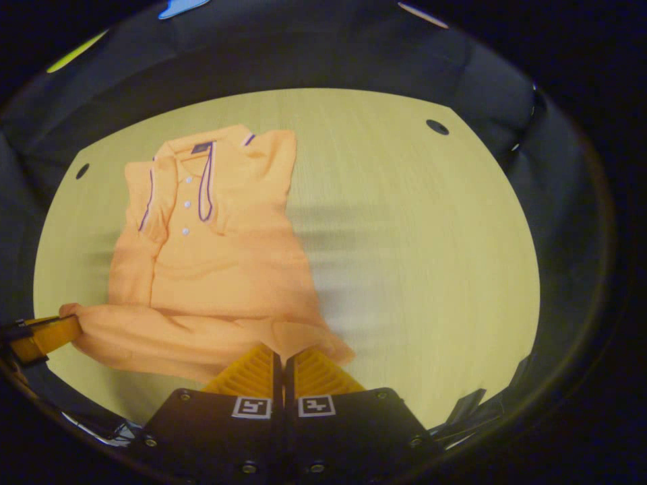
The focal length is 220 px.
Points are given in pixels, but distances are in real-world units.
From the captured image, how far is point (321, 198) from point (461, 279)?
22.2 centimetres

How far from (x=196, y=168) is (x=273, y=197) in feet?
0.48

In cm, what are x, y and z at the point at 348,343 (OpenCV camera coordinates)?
(3.1, 11.8, 20.3)

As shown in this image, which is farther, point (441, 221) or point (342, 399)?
point (441, 221)

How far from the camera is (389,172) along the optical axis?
0.972ft

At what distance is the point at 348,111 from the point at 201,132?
0.957 ft

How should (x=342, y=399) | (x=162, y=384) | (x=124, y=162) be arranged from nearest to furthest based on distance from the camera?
(x=342, y=399), (x=162, y=384), (x=124, y=162)

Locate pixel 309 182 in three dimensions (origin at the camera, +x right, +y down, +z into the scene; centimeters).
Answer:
(-1.6, -9.1, 27.6)

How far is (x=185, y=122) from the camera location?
32.3cm

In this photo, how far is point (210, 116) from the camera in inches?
13.04

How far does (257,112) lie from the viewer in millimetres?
341

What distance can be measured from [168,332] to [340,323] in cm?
18.2

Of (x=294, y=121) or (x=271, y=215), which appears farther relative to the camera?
(x=294, y=121)

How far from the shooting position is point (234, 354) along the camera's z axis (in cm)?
16.9

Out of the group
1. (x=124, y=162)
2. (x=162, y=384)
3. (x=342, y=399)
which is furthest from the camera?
(x=124, y=162)

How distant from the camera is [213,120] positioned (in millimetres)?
326

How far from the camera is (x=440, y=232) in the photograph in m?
0.26

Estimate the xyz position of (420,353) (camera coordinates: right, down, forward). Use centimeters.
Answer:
(12.0, 14.2, 20.3)

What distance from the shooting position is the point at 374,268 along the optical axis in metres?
0.24

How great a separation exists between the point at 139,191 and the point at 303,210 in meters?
0.26

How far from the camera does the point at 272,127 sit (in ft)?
1.06

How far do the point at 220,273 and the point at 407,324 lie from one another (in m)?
0.22

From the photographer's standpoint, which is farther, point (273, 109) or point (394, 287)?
point (273, 109)
